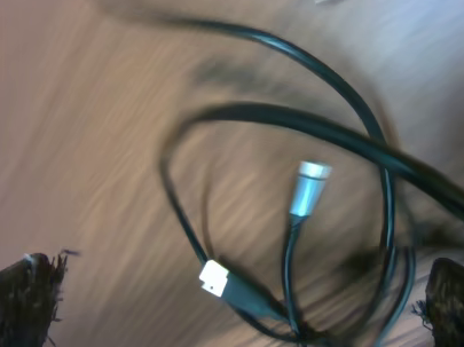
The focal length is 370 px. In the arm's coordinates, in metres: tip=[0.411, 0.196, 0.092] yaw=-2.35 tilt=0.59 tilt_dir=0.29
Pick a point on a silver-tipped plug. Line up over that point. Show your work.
Silver-tipped plug: at (314, 171)
Spot straight below the gripper: (353, 183)
Offset right in the picture ≈ -0.020 m
Offset up in the picture ≈ 0.004 m
Picture right, in the arm's axes = (cos(yaw), sin(yaw)) = (cos(-2.35), sin(-2.35)) = (-0.703, -0.711)
Picture up, in the arm's axes = (-sin(yaw), cos(yaw)) = (0.711, -0.703)
Move = offset right * picture right + offset up * picture up = -0.020 * (-0.703, -0.711) + 0.004 * (0.711, -0.703) = (0.017, 0.011) m
Goal = tip + move = (0.411, 0.196) + (0.017, 0.011) = (0.428, 0.207) m
Distance to move = sqrt(0.017^2 + 0.011^2) = 0.02025 m
Lined up before moving (within 0.02 m)? 0.02025 >= 0.02, so no
